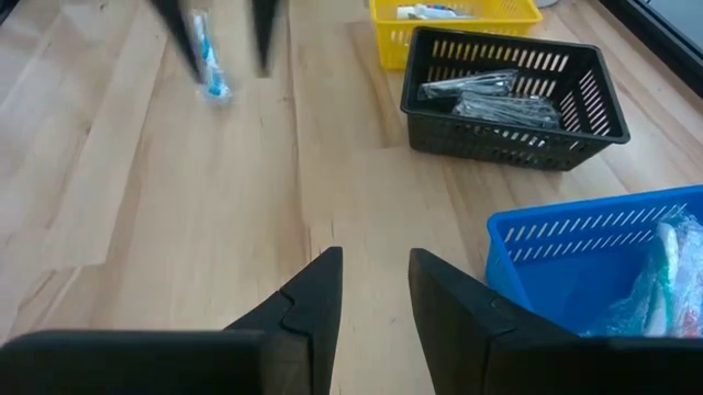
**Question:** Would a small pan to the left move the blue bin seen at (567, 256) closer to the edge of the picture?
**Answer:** yes

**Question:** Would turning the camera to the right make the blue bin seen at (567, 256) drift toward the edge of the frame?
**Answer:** no

